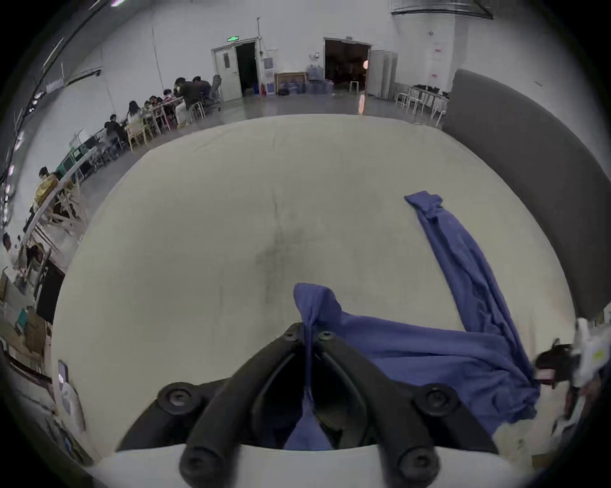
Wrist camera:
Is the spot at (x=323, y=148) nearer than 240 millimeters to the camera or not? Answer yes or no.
No.

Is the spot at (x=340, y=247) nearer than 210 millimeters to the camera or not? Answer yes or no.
No.

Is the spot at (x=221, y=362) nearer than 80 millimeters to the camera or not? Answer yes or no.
No.

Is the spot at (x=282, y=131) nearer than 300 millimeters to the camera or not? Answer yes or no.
No.

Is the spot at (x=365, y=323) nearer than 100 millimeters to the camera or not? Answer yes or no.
No.

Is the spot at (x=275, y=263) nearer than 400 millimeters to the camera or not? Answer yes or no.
Yes.

